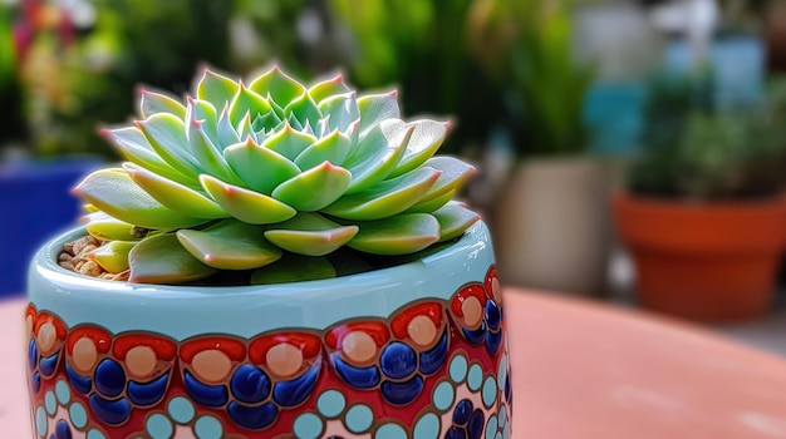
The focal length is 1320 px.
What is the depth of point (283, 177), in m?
0.36
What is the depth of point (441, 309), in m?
0.36
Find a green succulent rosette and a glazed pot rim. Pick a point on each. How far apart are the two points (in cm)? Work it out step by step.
Green succulent rosette: at (270, 183), depth ≈ 36.2 cm
Glazed pot rim: at (224, 291), depth ≈ 34.3 cm
Offset across the image ≈ 3.0 cm
Depth offset = 36.2 - 34.3 = 1.9 cm
Distance = √(offset across the image² + depth offset²) = √(3.0² + 1.9²) = 3.6 cm
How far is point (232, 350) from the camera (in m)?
0.34
